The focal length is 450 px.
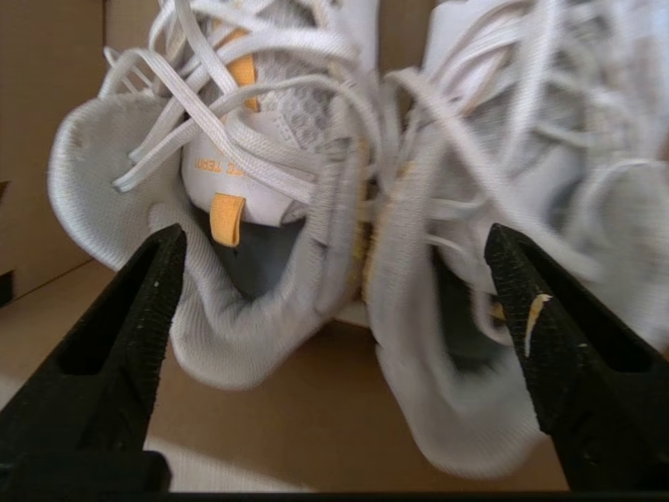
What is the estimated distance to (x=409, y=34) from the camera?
19.9 cm

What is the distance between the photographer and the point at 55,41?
0.654 ft

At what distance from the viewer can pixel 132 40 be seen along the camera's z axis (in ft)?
0.733

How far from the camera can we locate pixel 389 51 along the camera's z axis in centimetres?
20.2

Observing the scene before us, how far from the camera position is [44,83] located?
199mm

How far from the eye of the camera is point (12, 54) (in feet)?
0.595

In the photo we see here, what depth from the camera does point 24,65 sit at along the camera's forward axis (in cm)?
18.7
